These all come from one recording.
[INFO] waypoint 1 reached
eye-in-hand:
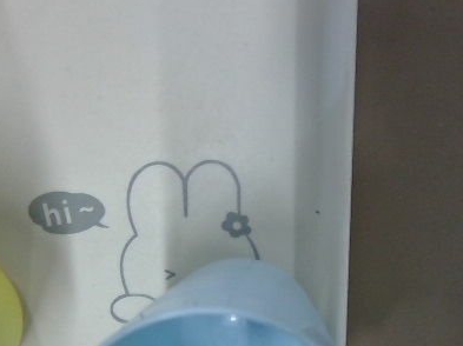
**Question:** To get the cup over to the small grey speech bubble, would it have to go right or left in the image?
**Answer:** left

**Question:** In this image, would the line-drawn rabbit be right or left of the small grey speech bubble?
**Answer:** right

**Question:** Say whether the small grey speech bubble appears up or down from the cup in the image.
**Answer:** up

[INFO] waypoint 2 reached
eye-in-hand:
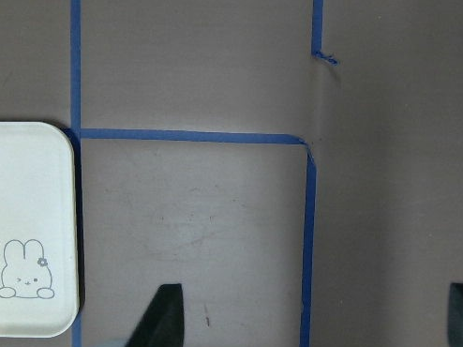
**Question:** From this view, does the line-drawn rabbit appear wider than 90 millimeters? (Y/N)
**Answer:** N

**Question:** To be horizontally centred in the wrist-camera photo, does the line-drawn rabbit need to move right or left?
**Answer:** right

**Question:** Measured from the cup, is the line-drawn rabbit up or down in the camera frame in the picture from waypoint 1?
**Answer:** up

